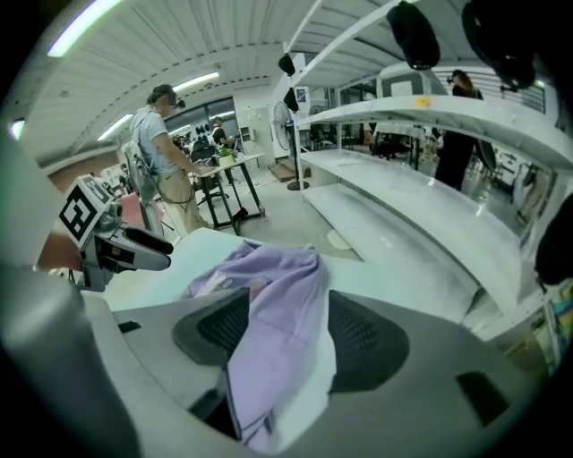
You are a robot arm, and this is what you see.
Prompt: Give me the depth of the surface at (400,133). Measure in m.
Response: 1.206m

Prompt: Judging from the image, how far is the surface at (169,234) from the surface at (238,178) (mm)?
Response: 2291mm

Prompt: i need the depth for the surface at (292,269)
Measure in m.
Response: 0.250m

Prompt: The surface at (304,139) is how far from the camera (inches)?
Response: 161.8in

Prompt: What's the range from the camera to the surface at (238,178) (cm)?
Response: 340.5cm

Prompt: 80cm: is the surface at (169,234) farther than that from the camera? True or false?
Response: true

